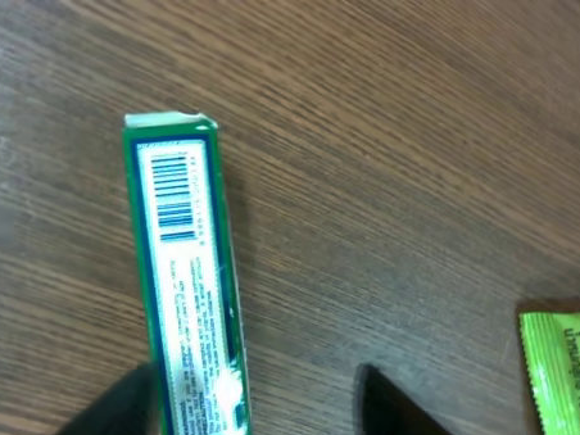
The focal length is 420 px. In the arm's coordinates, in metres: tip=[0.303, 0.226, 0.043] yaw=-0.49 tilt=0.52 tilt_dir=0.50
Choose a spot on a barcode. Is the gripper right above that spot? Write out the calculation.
Barcode: pixel (171, 171)
Spot straight below the gripper: (233, 356)
Gap right in the picture ≈ -0.017 m
Gap up in the picture ≈ 0.050 m
Picture right, in the arm's axes = (cos(yaw), sin(yaw)) = (cos(-0.49), sin(-0.49)) = (0.882, -0.471)
Picture up, in the arm's axes = (-sin(yaw), cos(yaw)) = (0.471, 0.882)
Move = gap right × picture right + gap up × picture up = -0.017 × (0.882, -0.471) + 0.050 × (0.471, 0.882) = (0.009, 0.052) m
Goal = tip + move = (0.303, 0.226) + (0.009, 0.052) = (0.312, 0.278) m
Length of the move = √(0.009² + 0.052²) = 0.053 m
Lined up (within 0.02 m)? 0.053 ≥ 0.02, so no
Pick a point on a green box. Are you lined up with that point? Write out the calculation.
Green box: pixel (171, 139)
Spot straight below the gripper: (233, 356)
Gap right in the picture ≈ -0.017 m
Gap up in the picture ≈ 0.058 m
Picture right, in the arm's axes = (cos(yaw), sin(yaw)) = (cos(-0.49), sin(-0.49)) = (0.882, -0.471)
Picture up, in the arm's axes = (-sin(yaw), cos(yaw)) = (0.471, 0.882)
Move = gap right × picture right + gap up × picture up = -0.017 × (0.882, -0.471) + 0.058 × (0.471, 0.882) = (0.012, 0.059) m
Goal = tip + move = (0.303, 0.226) + (0.012, 0.059) = (0.315, 0.285) m
Length of the move = √(0.012² + 0.059²) = 0.060 m
Lined up (within 0.02 m)? 0.060 ≥ 0.02, so no
